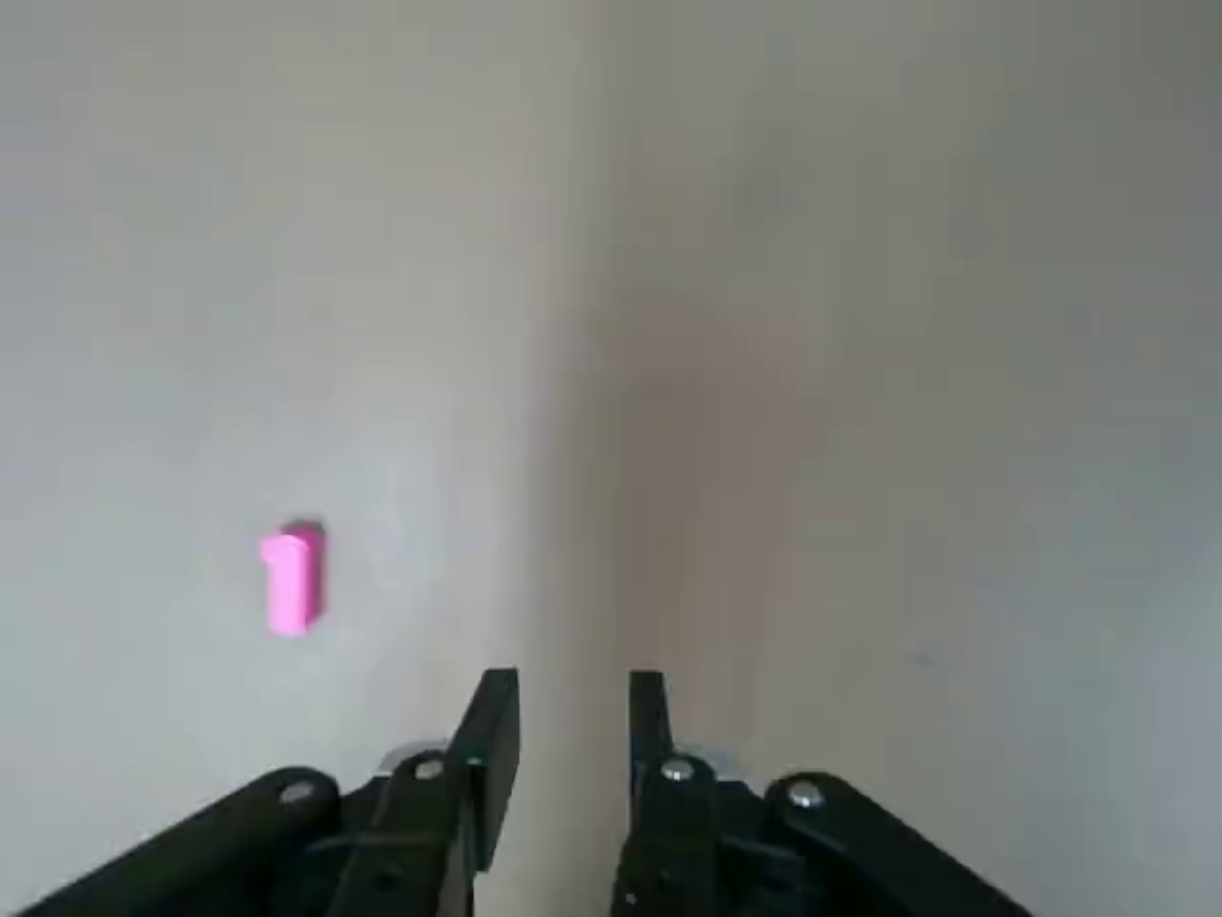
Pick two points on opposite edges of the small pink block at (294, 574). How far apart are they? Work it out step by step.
True size ≈ 4.2 cm
Opposite edges: (294, 520), (294, 637)
Size in pixels = 637 - 520 = 117 px
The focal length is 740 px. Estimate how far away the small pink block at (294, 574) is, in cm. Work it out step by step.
Depth = focal length × true size / size in pixels = 740 × 4.2 / 117 = 26.6 cm
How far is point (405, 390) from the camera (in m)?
0.26
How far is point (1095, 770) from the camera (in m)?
0.27
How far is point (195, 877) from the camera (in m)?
0.09
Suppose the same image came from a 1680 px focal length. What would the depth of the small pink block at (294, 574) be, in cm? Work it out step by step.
Depth = focal length × true size / size in pixels = 1680 × 4.2 / 117 = 60.3 cm
